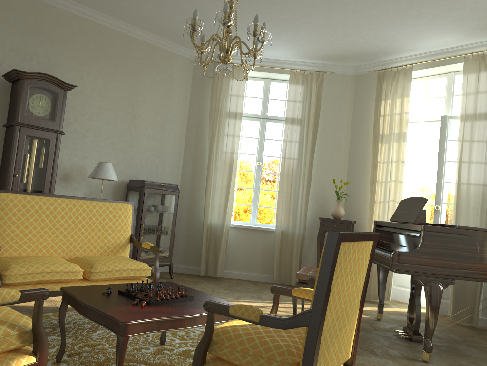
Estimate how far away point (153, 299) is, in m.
2.821
